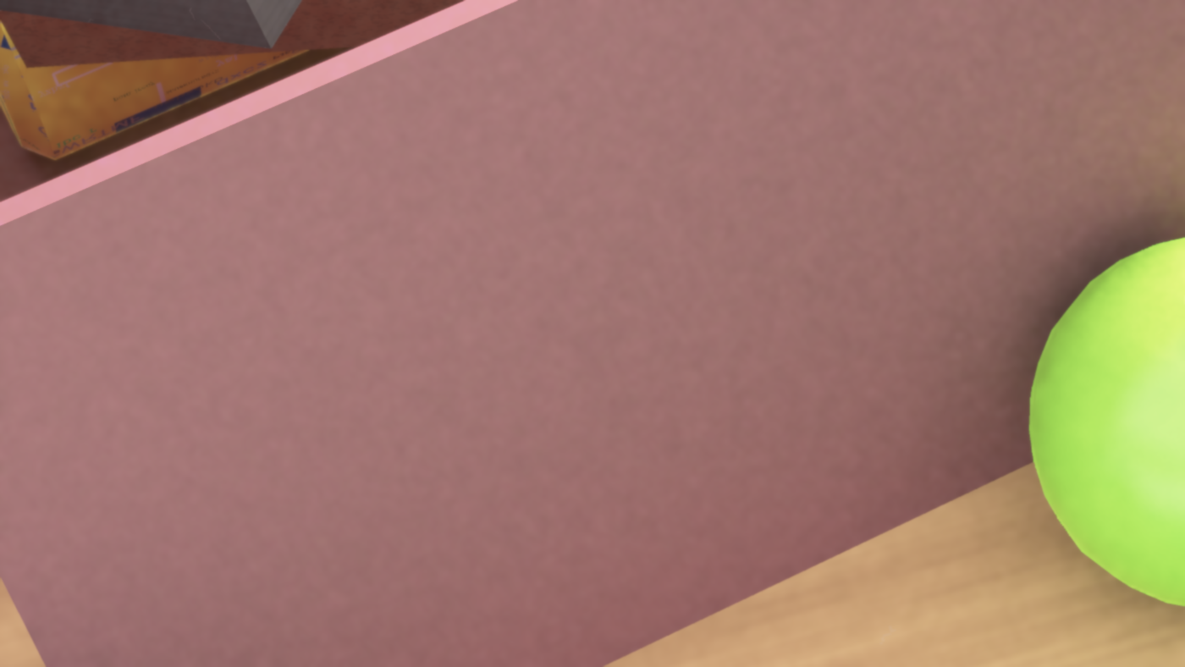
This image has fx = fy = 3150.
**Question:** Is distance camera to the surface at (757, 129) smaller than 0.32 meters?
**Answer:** no

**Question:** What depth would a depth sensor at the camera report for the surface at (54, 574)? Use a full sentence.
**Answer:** The camera sees the surface at (54, 574) at a depth of 0.569 meters.

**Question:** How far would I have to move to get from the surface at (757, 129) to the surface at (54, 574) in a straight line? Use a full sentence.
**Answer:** A string stretched from the surface at (757, 129) to the surface at (54, 574) would measure 0.151 meters.

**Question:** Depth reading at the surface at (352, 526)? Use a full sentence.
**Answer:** The surface at (352, 526) sits 0.593 meters from the camera.

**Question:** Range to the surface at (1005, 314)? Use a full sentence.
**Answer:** From the lens, the surface at (1005, 314) is about 0.632 meters away.

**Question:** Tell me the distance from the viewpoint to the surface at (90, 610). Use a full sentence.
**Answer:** From the look of it, the surface at (90, 610) is 0.579 meters from the camera.

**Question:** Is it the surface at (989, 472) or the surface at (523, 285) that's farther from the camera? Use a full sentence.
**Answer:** As for the surface at (989, 472) and the surface at (523, 285), the farther away is the surface at (989, 472).

